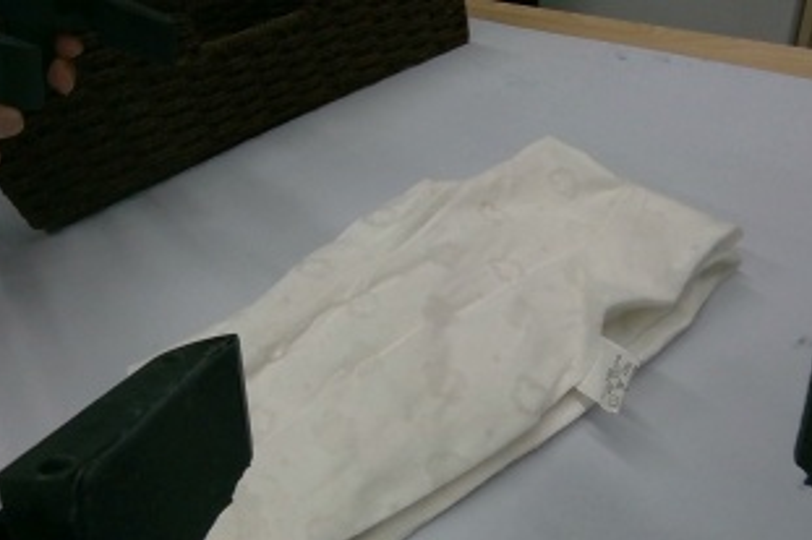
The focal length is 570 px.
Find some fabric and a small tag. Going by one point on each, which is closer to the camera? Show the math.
Fabric: pixel (426, 340), depth ≈ 21.9 cm
Small tag: pixel (607, 382), depth ≈ 19.2 cm
Compare the depths: 19.2 < 21.9
Closer to the camera: small tag
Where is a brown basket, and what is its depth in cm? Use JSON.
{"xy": [283, 56], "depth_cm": 41.7}
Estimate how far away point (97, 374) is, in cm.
26.6
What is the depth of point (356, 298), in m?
0.239
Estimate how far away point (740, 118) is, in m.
0.337
